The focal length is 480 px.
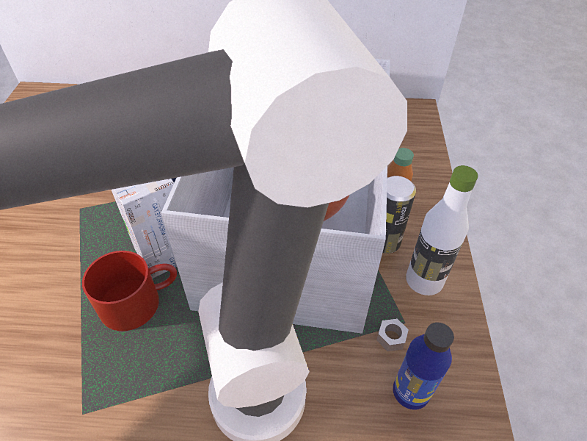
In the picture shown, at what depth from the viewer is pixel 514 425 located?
1.302m

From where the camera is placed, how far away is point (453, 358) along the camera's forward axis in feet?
2.209

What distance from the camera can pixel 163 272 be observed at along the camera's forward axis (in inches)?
30.01

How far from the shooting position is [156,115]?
27.9cm

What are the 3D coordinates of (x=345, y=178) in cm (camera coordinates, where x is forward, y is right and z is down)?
(28.7, 3.1, -2.5)

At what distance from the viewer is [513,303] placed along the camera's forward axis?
1.553 metres

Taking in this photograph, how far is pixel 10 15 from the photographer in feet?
3.294

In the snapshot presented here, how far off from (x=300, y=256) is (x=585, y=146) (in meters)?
2.159

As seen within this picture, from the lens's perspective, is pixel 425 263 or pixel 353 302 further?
pixel 425 263

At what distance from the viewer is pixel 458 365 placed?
26.23 inches

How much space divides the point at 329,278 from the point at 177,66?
0.377 metres

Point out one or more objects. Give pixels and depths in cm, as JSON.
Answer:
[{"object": "can", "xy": [398, 211], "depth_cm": 71.0}, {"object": "mug", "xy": [121, 283], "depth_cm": 74.6}, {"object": "nut", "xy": [395, 328], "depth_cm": 69.2}, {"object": "bottle", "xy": [424, 367], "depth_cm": 54.0}]

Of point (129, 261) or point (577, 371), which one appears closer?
point (129, 261)

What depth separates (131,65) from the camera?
107.7 centimetres

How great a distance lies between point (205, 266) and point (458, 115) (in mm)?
1899

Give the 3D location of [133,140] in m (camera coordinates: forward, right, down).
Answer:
(0.286, -0.096, -0.048)

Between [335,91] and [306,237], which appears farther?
[306,237]
